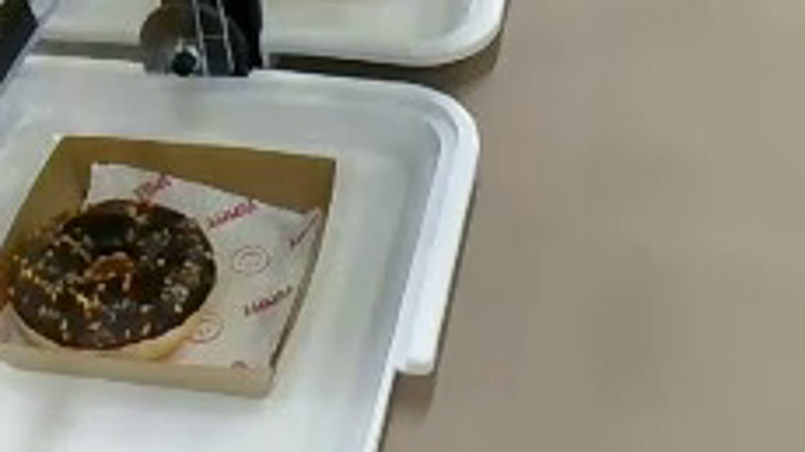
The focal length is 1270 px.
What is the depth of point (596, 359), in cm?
56.5
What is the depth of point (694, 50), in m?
0.711
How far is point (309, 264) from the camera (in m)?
0.583
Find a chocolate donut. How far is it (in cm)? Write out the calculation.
Pixel: (113, 275)
Edge pixels: (16, 266), (212, 285)
Span in the image = sqrt((212 - 16)^2 + (285 - 266)^2) = 197 px
Actual span ≈ 9.0 cm
Depth = focal length * actual span / span in the image = 1270 * 9.0 / 197 = 58.0 cm
